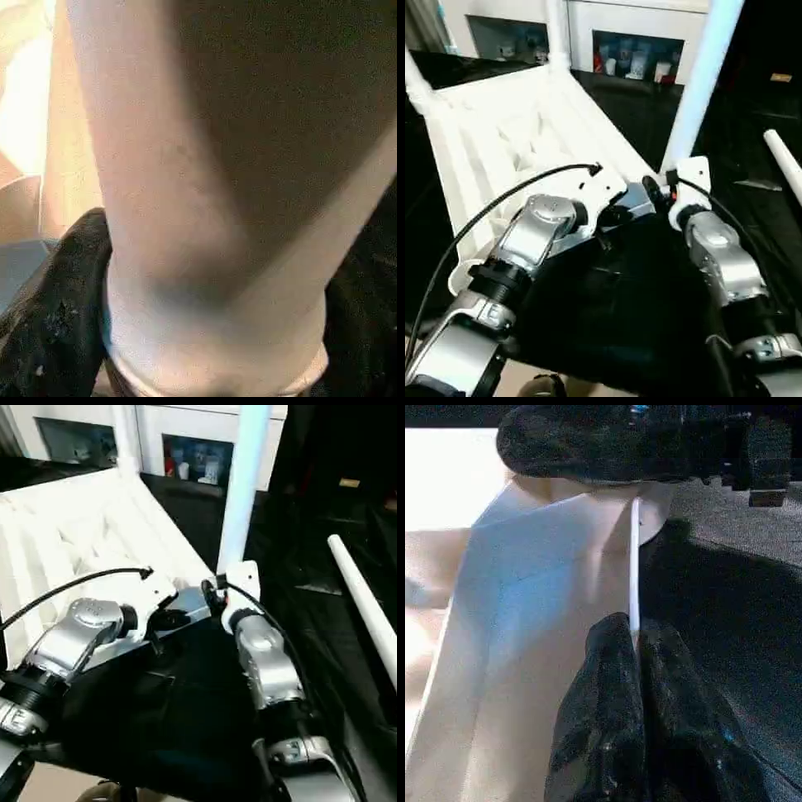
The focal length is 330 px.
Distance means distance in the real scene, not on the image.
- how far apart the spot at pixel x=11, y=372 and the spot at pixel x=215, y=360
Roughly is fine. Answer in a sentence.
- The vector from the spot at pixel x=11, y=372 to the spot at pixel x=215, y=360 has a length of 38 mm.
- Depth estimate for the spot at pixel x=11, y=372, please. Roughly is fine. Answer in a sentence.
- The camera is separated from the spot at pixel x=11, y=372 by 52 mm.
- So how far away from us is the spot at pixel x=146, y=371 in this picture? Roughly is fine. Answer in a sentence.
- From the look of it, the spot at pixel x=146, y=371 is 72 mm from the camera.
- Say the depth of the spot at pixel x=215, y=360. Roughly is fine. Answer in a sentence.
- The camera depth at the spot at pixel x=215, y=360 is 68 mm.
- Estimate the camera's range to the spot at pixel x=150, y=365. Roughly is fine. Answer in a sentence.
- The spot at pixel x=150, y=365 sits 72 mm from the camera.
